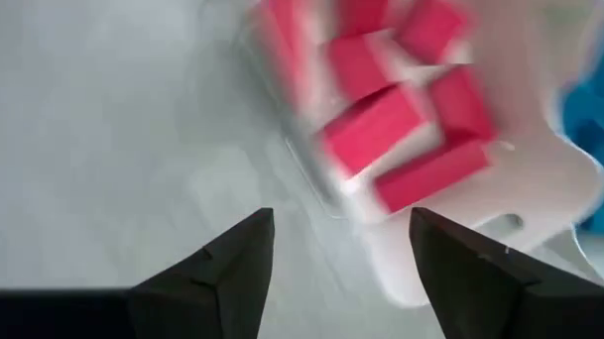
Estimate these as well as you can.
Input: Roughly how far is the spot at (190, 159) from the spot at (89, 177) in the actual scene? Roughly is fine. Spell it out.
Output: Six centimetres.
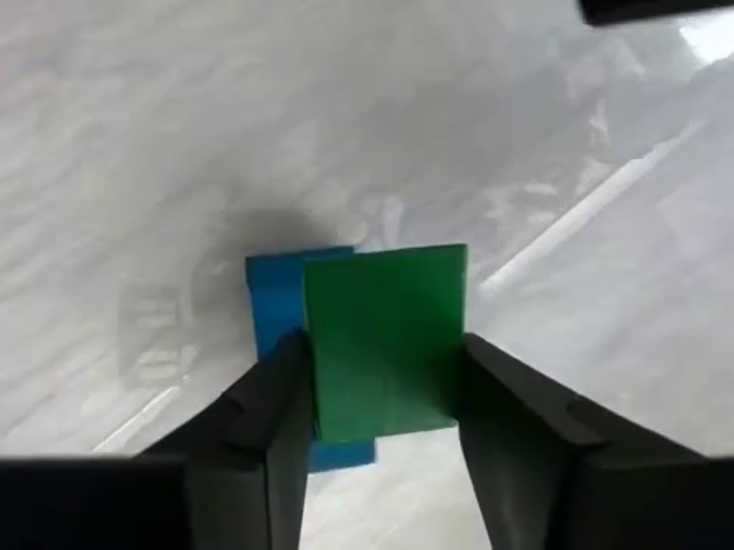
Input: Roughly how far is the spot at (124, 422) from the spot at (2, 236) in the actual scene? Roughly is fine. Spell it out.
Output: Seven centimetres.
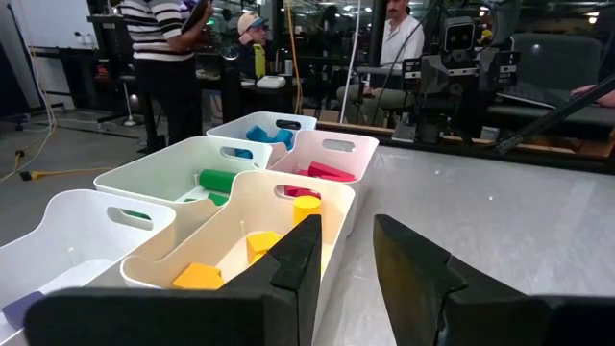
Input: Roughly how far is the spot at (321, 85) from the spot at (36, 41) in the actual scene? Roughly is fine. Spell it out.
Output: Three hundred forty centimetres.
